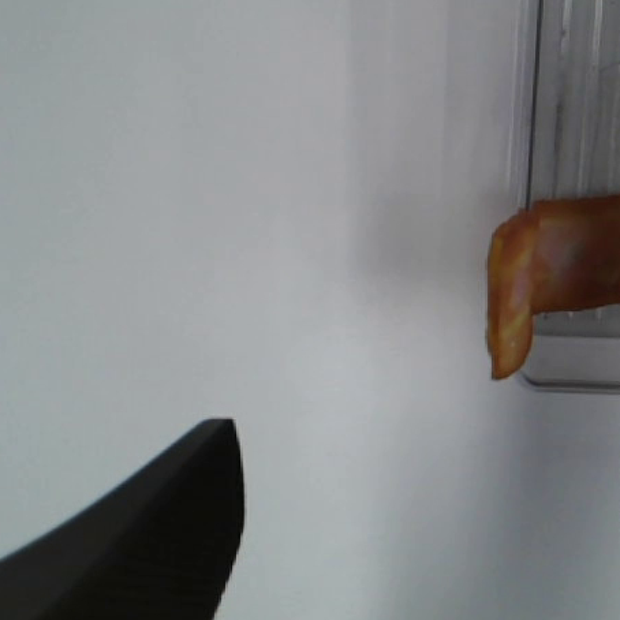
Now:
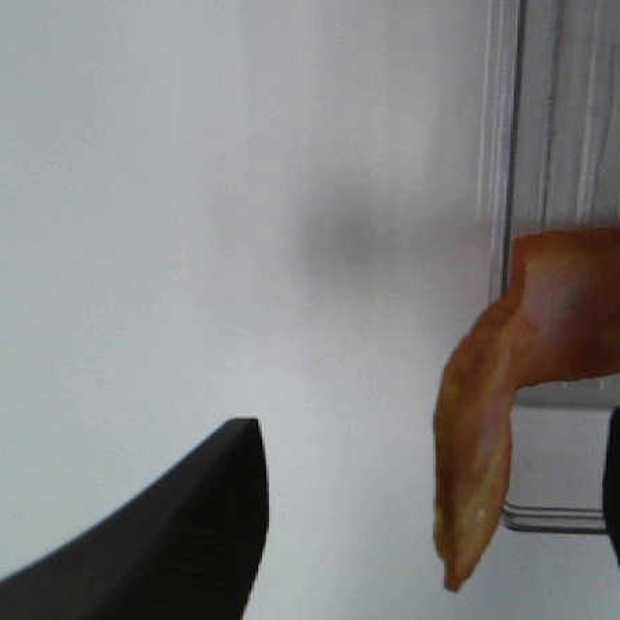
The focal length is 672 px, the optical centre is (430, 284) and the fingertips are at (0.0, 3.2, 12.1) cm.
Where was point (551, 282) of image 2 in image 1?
[559, 236]
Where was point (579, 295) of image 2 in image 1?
[580, 248]
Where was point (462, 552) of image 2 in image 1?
[502, 358]
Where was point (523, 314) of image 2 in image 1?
[539, 256]
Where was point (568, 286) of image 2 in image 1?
[572, 240]
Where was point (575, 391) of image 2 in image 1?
[579, 322]
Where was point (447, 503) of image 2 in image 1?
[495, 320]
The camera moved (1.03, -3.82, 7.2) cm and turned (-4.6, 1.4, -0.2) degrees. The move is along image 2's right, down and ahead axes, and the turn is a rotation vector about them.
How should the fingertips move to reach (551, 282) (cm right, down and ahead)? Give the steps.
In image 1: (559, 236)
Lens distortion: small
With the camera's turn undone = (559, 236) rotated by (4.6, -1.4, 0.2) degrees = (543, 182)
Shift in y = 182 − 282 = -100 px
Pixels from centre = 182 − 284 = -102 px
Depth = (focal length × move down − pixels from centre × move ahead) ÷ shift = (672 × (-3.82) − (-102) × 7.2) ÷ (-100) = (-2567.04 − (-734.4)) ÷ (-100) = -1832.64 ÷ (-100) = 18.3 cm
Right of the camera = (x − centre x) × depth ÷ focal length = (551 − 430) × 18.3 ÷ 672 = 3.3 cm
Down from the camera = (y − centre y) × depth ÷ focal length = (282 − 284) × 18.3 ÷ 672 = -0.1 cm
From the fingertips = (right, down, depth) − fingertips = (3.3, -0.1, 18.3) − (0.0, 3.2, 12.1) = (3.3, -3.3, 6.2) cm
Between the fingers? no
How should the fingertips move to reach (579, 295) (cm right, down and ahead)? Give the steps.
In image 1: (580, 248)
Lens distortion: small
With the camera's turn undone = (580, 248) rotated by (4.6, -1.4, 0.2) degrees = (564, 194)
Shift in y = 194 − 295 = -101 px
Pixels from centre = 194 − 284 = -90 px
Depth = (focal length × move down − pixels from centre × move ahead) ÷ shift = (672 × (-3.82) − (-90) × 7.2) ÷ (-101) = (-2567.04 − (-648)) ÷ (-101) = -1919.04 ÷ (-101) = 19.0 cm
Right of the camera = (x − centre x) × depth ÷ focal length = (579 − 430) × 19.0 ÷ 672 = 4.2 cm
Down from the camera = (y − centre y) × depth ÷ focal length = (295 − 284) × 19.0 ÷ 672 = 0.3 cm
From the fingertips = (right, down, depth) − fingertips = (4.2, 0.3, 19.0) − (0.0, 3.2, 12.1) = (4.2, -2.9, 6.9) cm
Between the fingers? no
